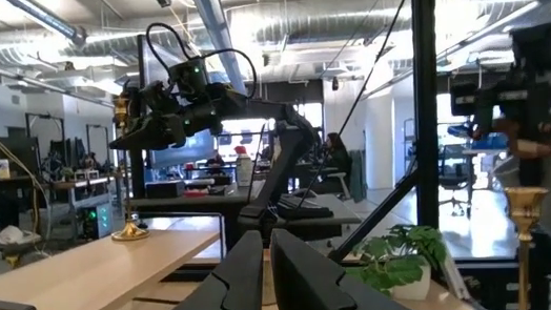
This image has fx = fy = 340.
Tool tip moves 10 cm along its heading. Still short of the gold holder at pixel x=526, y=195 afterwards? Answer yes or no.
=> Yes
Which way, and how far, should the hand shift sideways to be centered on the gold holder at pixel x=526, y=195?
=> Looks like 24 cm right.
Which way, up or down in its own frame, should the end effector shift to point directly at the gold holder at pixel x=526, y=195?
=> Shift down.
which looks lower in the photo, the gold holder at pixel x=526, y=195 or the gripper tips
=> The gripper tips are lower in the photo.
